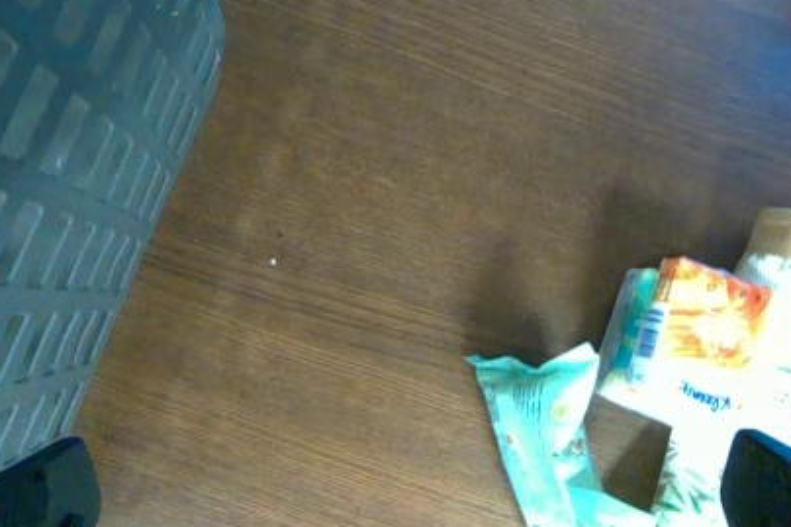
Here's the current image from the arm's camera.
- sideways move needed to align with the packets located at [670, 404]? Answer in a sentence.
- Lining my fingers up with the packets located at [670, 404] takes a sideways move of 12.8 cm to the right.
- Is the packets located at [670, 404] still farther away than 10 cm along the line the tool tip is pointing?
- Yes.
